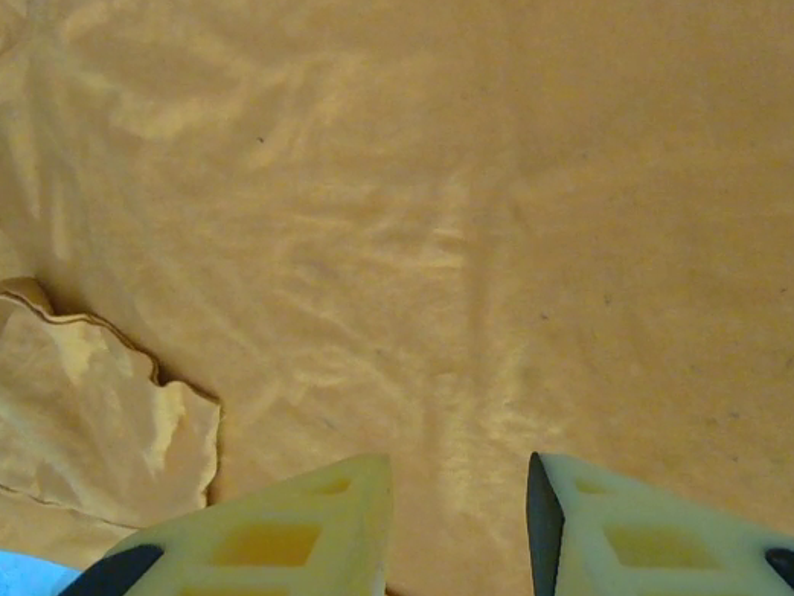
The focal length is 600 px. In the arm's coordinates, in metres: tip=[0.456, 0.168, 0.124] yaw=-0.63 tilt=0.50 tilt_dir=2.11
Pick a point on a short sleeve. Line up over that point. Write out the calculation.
Short sleeve: at (93, 422)
Where the gripper would land: (615, 294)
Error right in the picture ≈ -0.296 m
Error up in the picture ≈ -0.128 m
Picture right, in the arm's axes = (cos(yaw), sin(yaw)) = (cos(-0.63), sin(-0.63)) = (0.808, -0.589)
Picture up, in the arm's axes = (-sin(yaw), cos(yaw)) = (0.589, 0.808)
Move = error right · picture right + error up · picture up = -0.296 · (0.808, -0.589) + (-0.128) · (0.589, 0.808) = (-0.315, 0.071) m
Target = tip + move = (0.456, 0.168) + (-0.315, 0.071) = (0.141, 0.239) m
Length of the move = √((-0.315)² + 0.071²) = 0.323 m
Lined up before the move (within 0.02 m)? 0.323 ≥ 0.02, so no
